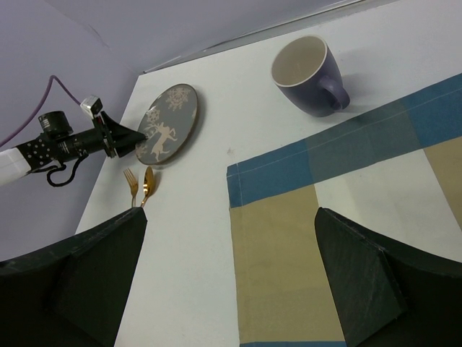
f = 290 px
Could you work out how far sideways the hand must move to line up with the placemat near (384, 168)?
1) right by 193 mm
2) left by 193 mm
Answer: 1)
Which way should the end effector shift to line up with the dark mug handle near (326, 82), left or right?
1) right
2) left
Answer: 1)
What is the forward (approach-axis) distance from the jaw tips to the placemat near (384, 168)?
1) 301 mm
2) 154 mm
Answer: 2)
What distance along the pointing axis separates the jaws from the dark mug handle near (326, 82)?
1) 232 mm
2) 109 mm
Answer: 1)
